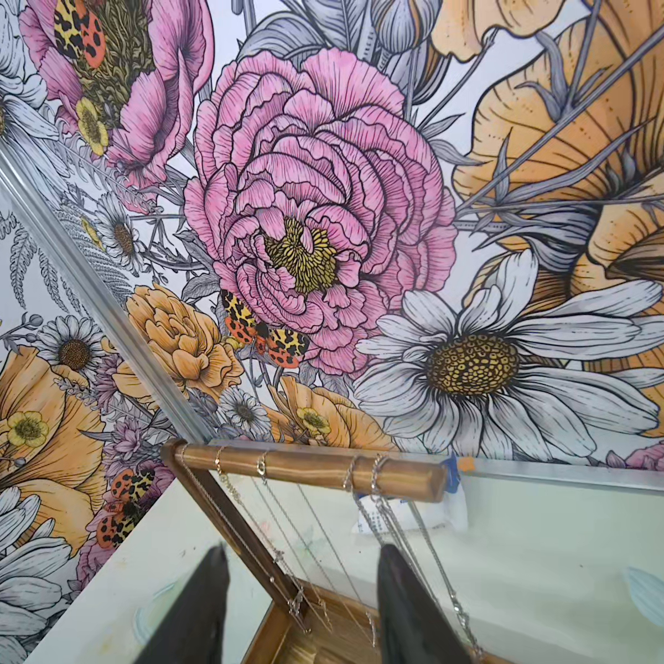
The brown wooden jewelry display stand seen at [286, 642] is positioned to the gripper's left.
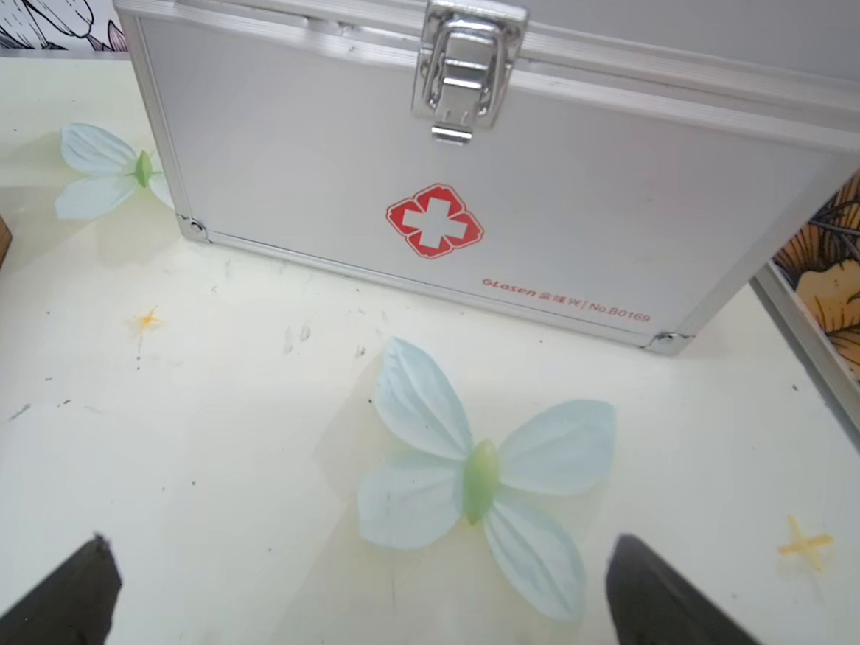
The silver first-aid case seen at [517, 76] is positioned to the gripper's right.
